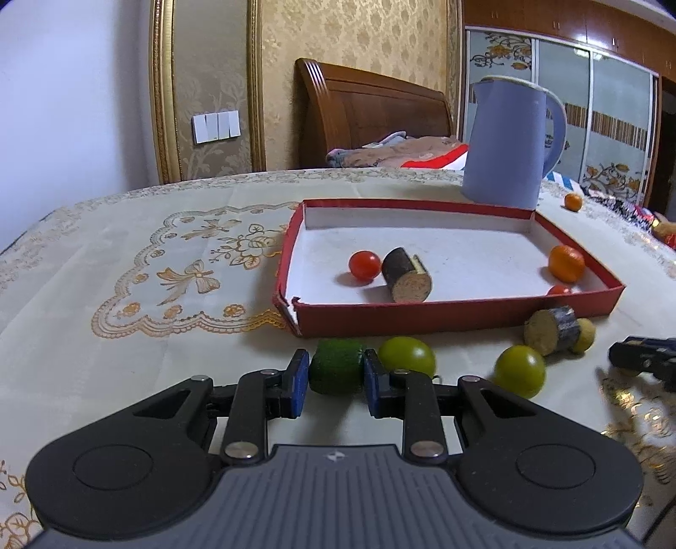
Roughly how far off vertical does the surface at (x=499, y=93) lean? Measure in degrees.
0 deg
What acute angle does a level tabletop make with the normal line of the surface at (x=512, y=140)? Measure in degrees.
6 deg
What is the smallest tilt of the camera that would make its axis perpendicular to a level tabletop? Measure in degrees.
59 deg
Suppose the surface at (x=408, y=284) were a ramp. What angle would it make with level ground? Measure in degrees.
89 deg
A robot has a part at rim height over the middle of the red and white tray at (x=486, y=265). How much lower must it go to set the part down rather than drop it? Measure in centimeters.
3.1 cm
